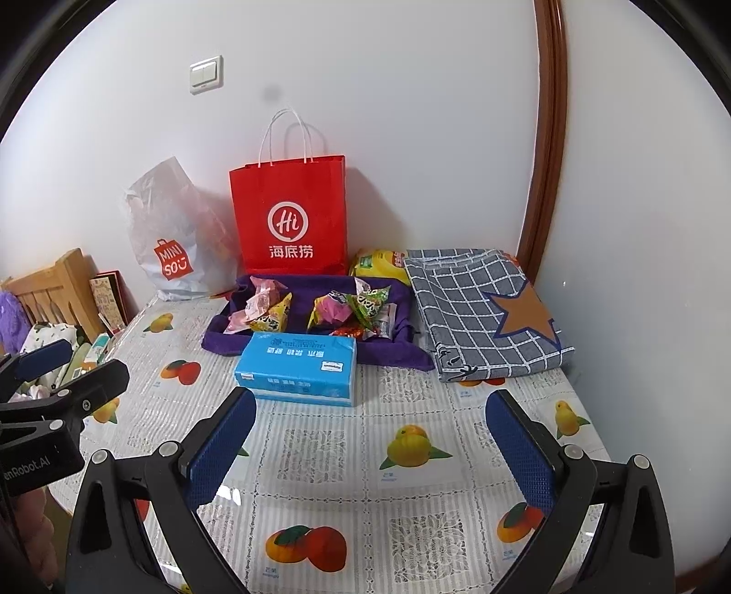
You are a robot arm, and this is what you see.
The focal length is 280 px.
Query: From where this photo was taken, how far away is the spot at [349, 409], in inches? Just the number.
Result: 14.1
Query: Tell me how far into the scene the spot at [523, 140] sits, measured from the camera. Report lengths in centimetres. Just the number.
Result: 51.9
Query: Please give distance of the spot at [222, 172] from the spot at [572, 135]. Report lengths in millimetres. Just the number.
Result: 819
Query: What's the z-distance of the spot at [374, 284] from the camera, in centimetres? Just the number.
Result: 57.6
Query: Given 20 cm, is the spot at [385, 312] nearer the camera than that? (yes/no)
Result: no
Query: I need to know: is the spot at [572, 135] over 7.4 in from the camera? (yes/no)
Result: yes
